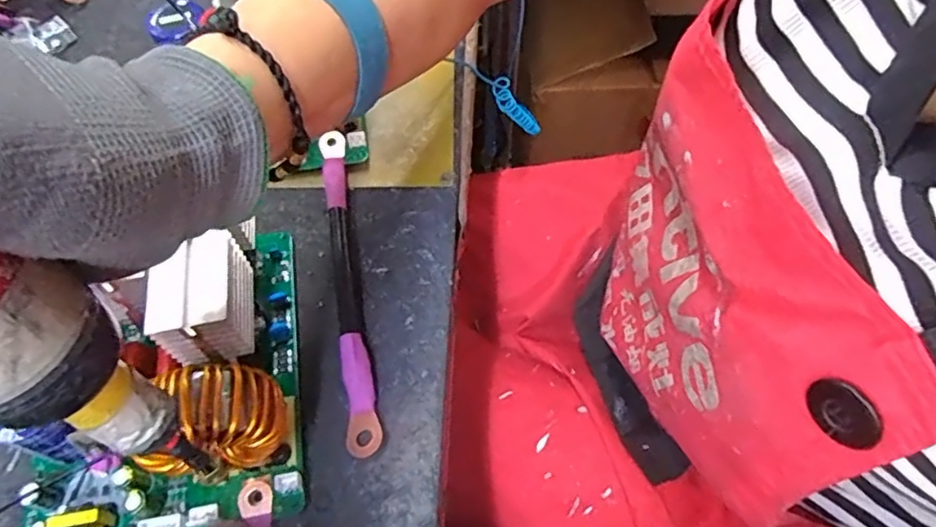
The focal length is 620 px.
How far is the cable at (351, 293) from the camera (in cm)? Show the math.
Endpoints: (337, 131), (367, 457)
Real size ~ 17.4 cm
Size in pixels = sqrt((367 - 337)**2 + (457 - 131)**2) = 327 px
Distance = focal length * real size / size in pixels = 620 * 17.4 / 327 = 33.0 cm
